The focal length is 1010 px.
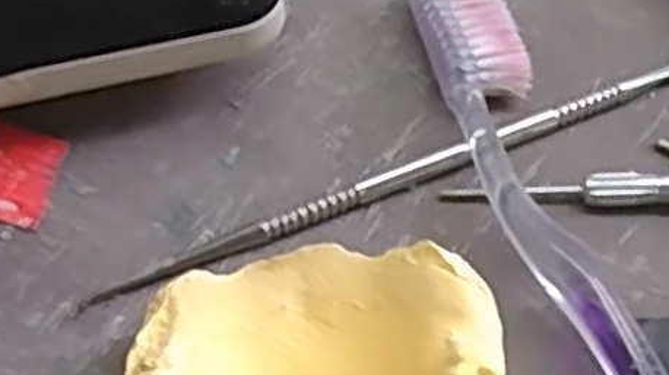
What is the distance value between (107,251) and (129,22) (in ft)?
0.16

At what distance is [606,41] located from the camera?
22.8cm

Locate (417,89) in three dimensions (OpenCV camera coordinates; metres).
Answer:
(0.019, -0.022, 0.226)

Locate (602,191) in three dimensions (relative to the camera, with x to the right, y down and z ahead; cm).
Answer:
(5.5, 0.1, 20.3)

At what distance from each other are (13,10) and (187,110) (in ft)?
0.16

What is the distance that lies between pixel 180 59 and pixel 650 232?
102mm

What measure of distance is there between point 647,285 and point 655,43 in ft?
0.21

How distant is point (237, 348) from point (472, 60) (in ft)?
0.25

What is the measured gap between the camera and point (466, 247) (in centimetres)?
20.6

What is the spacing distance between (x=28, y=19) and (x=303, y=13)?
0.223 ft

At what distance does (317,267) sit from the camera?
191 millimetres

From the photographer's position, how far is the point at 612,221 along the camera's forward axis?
206mm

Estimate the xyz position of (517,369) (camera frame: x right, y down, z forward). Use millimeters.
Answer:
(35, 35, 191)

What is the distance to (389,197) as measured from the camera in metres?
0.21

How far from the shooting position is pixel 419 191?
8.35 inches

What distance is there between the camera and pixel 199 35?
0.20 m

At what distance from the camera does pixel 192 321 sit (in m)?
0.19

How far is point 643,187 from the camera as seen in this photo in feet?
0.66
